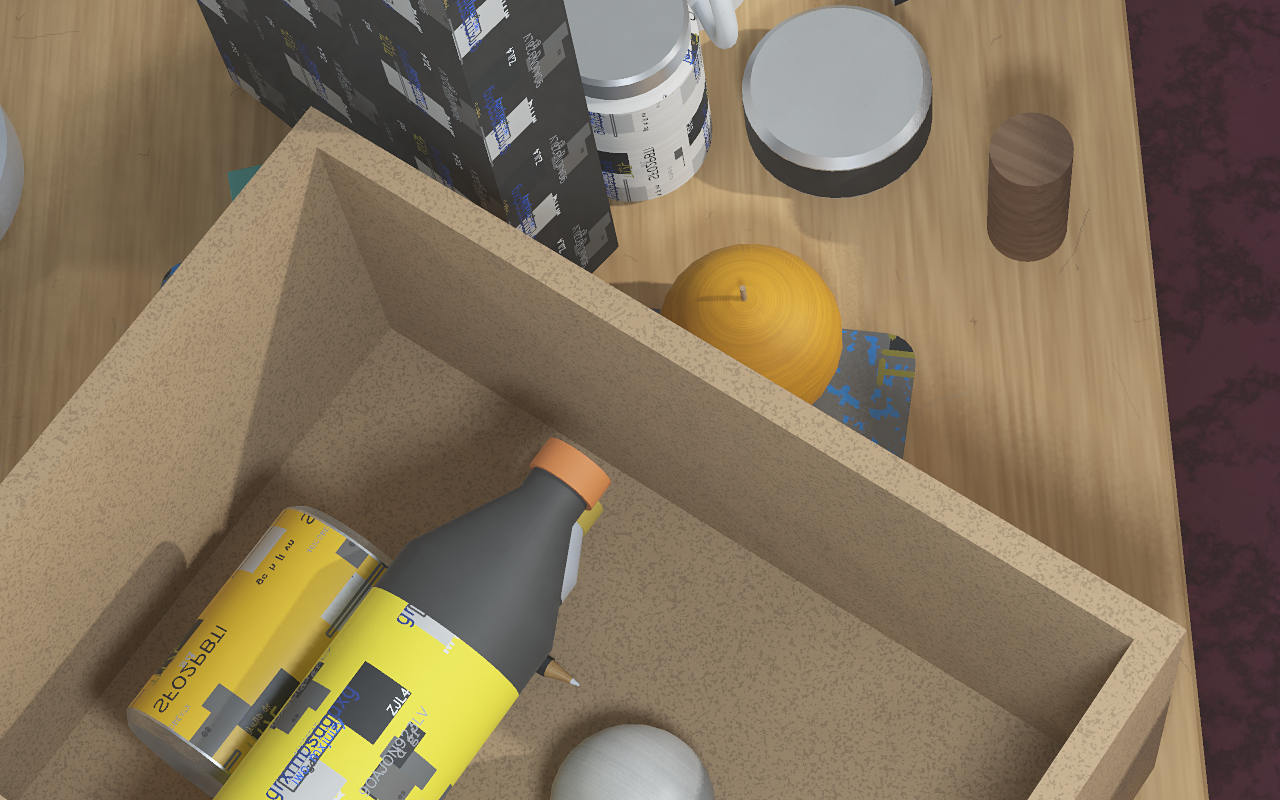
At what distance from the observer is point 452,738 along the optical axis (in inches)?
42.19

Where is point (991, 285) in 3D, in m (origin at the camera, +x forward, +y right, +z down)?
(1.271, 0.156, -0.051)

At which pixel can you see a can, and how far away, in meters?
(254,645), 1.114 meters

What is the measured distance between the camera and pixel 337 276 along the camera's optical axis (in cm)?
121.1

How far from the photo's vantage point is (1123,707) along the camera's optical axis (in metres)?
1.010

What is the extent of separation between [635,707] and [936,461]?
6.66 inches

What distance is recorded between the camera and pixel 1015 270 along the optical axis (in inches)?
50.09

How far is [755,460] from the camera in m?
1.118

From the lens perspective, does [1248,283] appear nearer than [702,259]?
No

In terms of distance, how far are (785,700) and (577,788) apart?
11.3 cm

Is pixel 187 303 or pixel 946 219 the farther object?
pixel 946 219

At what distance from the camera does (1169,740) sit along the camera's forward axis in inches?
46.42

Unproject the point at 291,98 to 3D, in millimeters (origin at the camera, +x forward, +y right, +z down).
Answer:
(1294, -157, -136)

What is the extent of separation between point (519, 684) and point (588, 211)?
245mm

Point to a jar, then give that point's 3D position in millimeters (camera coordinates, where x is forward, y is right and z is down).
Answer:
[642,92], at (1219, 1, -131)

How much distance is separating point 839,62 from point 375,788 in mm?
415

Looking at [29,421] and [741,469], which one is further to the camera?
[29,421]

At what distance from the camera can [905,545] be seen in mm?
1091

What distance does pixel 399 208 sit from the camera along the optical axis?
1133mm
